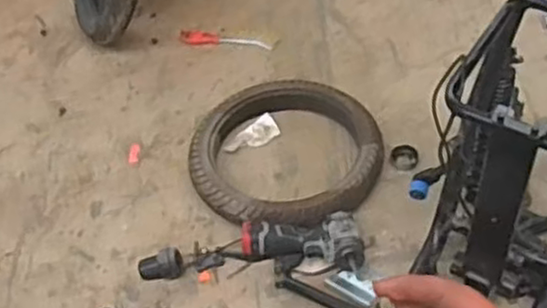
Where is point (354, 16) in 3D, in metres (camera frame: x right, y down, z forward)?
(0.195, -0.329, 1.664)

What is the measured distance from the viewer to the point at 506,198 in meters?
0.921

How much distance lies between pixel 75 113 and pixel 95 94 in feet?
0.210

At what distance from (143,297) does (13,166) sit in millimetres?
442

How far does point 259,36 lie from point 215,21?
12.6cm

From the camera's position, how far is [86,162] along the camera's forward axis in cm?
142.1

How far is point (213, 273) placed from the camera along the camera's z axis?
1.217 meters

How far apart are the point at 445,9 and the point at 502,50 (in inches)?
24.15

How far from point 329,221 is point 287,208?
0.083 metres

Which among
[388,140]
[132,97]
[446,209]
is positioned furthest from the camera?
[132,97]

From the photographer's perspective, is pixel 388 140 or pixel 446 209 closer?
pixel 446 209

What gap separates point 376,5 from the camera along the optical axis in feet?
5.523

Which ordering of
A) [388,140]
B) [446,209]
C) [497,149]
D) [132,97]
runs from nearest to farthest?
[497,149] < [446,209] < [388,140] < [132,97]

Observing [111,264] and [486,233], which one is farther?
[111,264]

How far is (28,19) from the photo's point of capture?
1.799 meters

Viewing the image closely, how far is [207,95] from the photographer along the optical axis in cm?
152.4

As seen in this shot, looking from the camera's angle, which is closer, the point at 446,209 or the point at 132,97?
the point at 446,209

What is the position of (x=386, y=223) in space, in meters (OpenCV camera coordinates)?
(0.203, 0.125, 1.252)

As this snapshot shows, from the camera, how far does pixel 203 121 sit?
1.391m

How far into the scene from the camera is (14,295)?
1210 millimetres

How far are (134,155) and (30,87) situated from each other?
35.2 centimetres

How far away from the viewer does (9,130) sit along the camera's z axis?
1498mm

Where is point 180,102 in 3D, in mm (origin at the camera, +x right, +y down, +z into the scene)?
(-201, -111, 1518)
